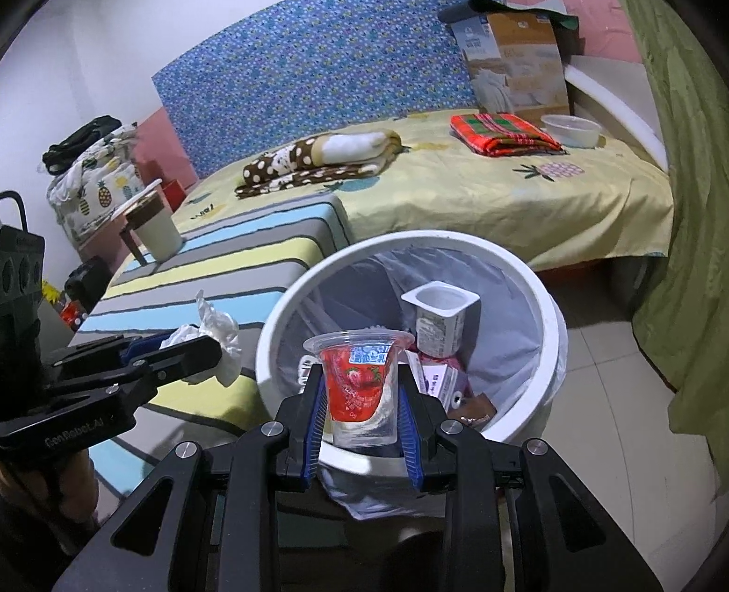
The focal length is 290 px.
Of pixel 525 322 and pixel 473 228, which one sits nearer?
pixel 525 322

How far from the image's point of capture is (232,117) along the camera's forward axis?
123.7 cm

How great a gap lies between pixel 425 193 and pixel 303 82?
1.113 metres

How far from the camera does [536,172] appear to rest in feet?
1.740

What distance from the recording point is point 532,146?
607 millimetres

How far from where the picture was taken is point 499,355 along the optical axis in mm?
235

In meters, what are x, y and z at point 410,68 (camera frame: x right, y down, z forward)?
(0.229, -1.090, 1.053)

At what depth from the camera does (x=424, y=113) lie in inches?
47.28

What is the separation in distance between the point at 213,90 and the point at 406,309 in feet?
5.324

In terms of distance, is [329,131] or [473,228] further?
[329,131]

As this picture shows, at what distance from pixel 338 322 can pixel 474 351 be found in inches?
5.98

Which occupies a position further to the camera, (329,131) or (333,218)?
(329,131)

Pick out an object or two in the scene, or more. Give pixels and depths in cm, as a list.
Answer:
- cream mug [154, 226]: 43.8 cm
- red strawberry label [362, 390]: 9.6 cm
- white yoghurt pot [441, 319]: 26.5 cm
- tissue [219, 329]: 15.4 cm

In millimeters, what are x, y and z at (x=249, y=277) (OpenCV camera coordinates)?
(-141, -23, 334)

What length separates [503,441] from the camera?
0.131 metres

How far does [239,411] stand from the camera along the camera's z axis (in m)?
0.201

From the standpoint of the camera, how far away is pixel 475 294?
0.931 feet

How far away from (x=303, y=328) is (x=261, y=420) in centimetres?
10.0
